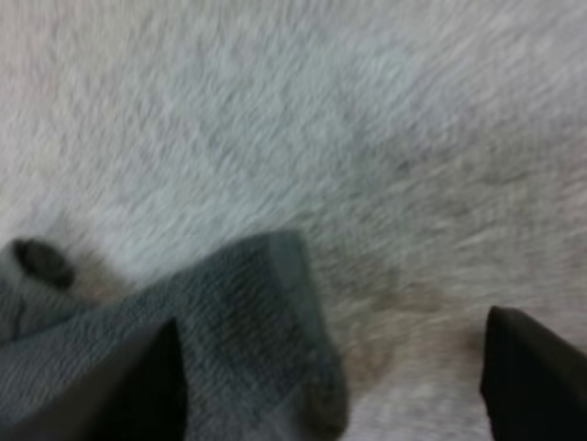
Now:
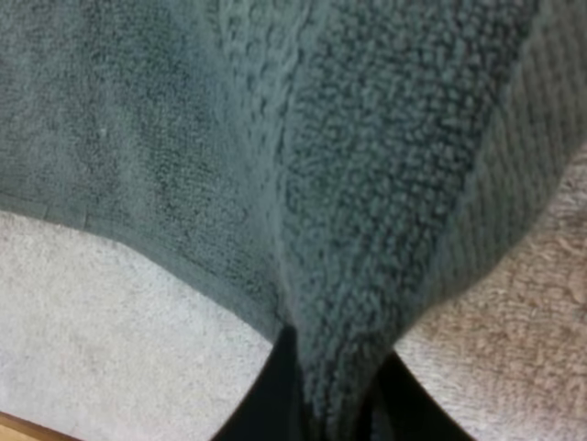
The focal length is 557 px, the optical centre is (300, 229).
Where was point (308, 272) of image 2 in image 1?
out of view
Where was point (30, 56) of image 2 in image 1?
out of view
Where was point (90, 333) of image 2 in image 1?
out of view
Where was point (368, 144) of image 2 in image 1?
out of view
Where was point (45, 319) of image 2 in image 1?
out of view
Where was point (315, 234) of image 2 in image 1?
out of view
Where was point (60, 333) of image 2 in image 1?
out of view
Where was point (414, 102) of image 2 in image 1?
out of view
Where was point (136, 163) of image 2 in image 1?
out of view
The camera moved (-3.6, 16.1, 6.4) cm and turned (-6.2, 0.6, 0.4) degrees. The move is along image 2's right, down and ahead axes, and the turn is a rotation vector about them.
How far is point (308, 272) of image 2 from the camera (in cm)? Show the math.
In image 1: out of view, so can't triangulate
Depth ≈ 9.1 cm
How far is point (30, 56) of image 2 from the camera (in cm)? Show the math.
In image 1: out of view, so can't triangulate
Depth ≈ 15.8 cm
